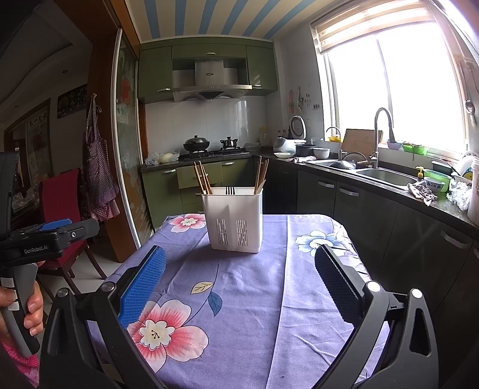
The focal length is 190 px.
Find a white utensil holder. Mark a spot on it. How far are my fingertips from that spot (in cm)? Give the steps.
Where the fingertips would meet: at (239, 248), depth ≈ 12.9 cm
White utensil holder: at (233, 216), depth ≈ 43.1 cm
Ahead = object depth - fingertip depth = 43.1 - 12.9 = 30.2 cm
Right of the fingertips ≈ -1.1 cm
Down from the fingertips ≈ 0.8 cm
Straight-line distance = √(ahead² + right² + down²) = √(30.2² + (-1.1)² + 0.8²) = 30.2 cm
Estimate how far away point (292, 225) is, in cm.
58.0
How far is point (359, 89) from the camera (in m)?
1.186
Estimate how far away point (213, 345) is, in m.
0.217
